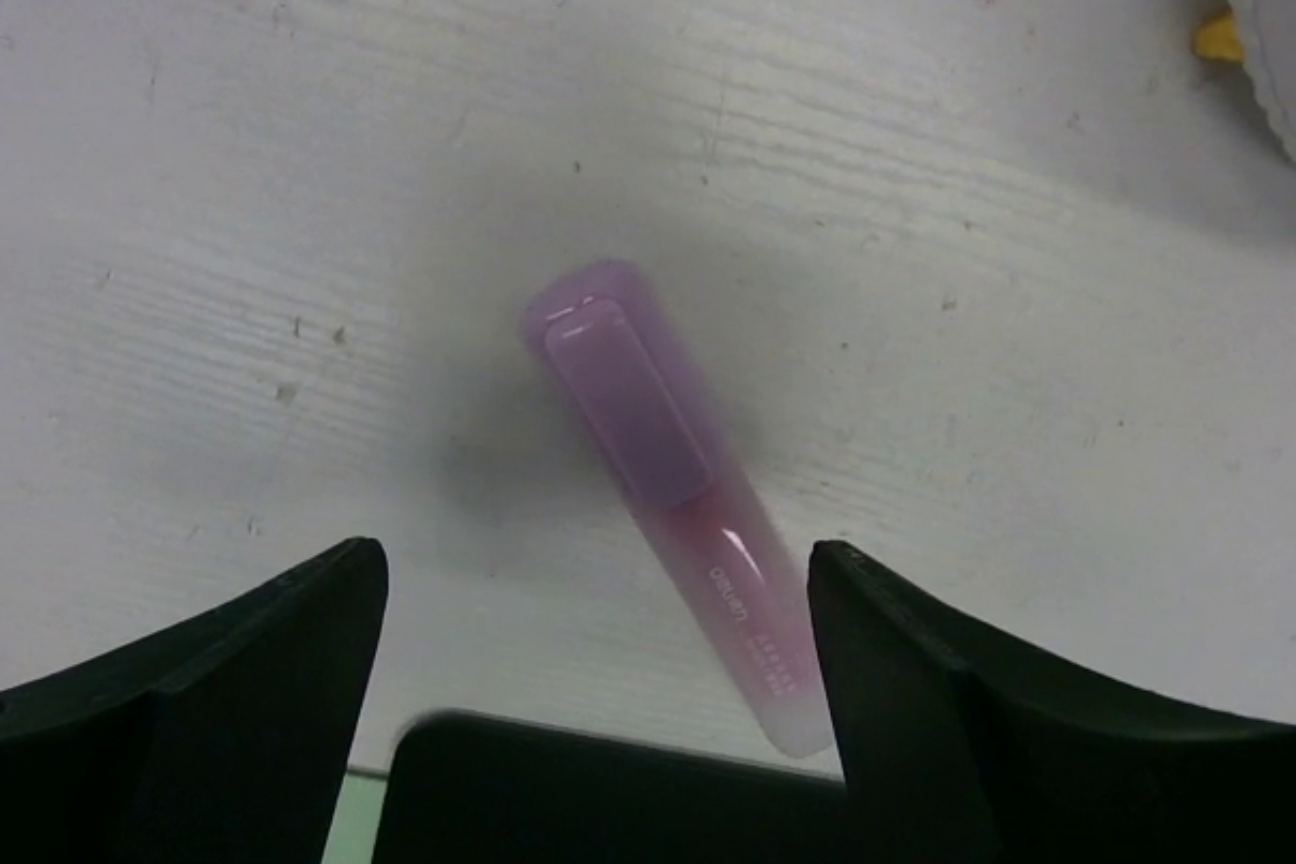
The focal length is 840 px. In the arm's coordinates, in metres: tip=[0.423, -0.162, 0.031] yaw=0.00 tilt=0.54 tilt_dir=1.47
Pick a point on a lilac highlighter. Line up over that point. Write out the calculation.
Lilac highlighter: at (595, 326)
Going straight down, the gripper lands at: (593, 493)
Error right in the image ~ 0.001 m
Error up in the image ~ 0.036 m
Image right, in the arm's axes = (cos(yaw), sin(yaw)) = (cos(0.00), sin(0.00)) = (1.000, 0.000)
Image up, in the arm's axes = (-sin(yaw), cos(yaw)) = (0.000, 1.000)
Move = error right * image right + error up * image up = 0.001 * (1.000, 0.000) + 0.036 * (0.000, 1.000) = (0.001, 0.036) m
Target = tip + move = (0.423, -0.162) + (0.001, 0.036) = (0.424, -0.126) m
Distance to move = sqrt(0.001**2 + 0.036**2) = 0.036 m
Lined up before the move (within 0.02 m)? 0.036 >= 0.02, so no
